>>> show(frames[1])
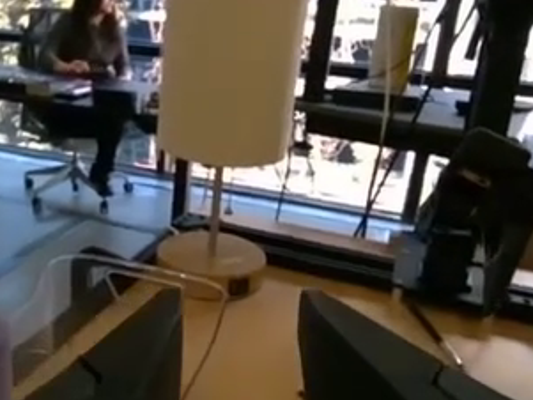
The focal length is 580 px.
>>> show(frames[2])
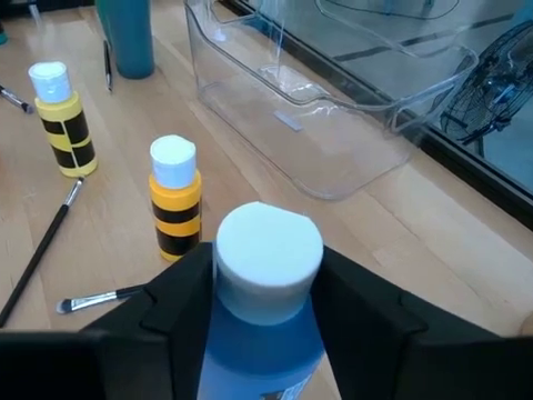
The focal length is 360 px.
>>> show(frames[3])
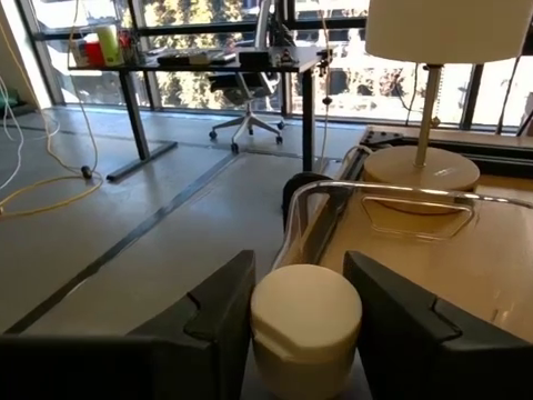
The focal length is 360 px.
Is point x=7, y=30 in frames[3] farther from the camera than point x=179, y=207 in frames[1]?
yep
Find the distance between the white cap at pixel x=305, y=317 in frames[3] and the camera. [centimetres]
about 8cm
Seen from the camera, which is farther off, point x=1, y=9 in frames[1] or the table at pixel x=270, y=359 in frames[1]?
point x=1, y=9 in frames[1]
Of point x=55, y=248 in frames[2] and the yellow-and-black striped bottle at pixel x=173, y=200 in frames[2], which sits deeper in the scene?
point x=55, y=248 in frames[2]
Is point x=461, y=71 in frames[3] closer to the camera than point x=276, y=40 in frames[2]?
nope
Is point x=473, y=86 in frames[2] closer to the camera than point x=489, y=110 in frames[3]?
yep
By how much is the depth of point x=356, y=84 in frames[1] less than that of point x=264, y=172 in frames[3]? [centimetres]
115cm
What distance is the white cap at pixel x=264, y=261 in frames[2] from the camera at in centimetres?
about 9cm
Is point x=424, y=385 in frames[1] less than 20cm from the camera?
yep
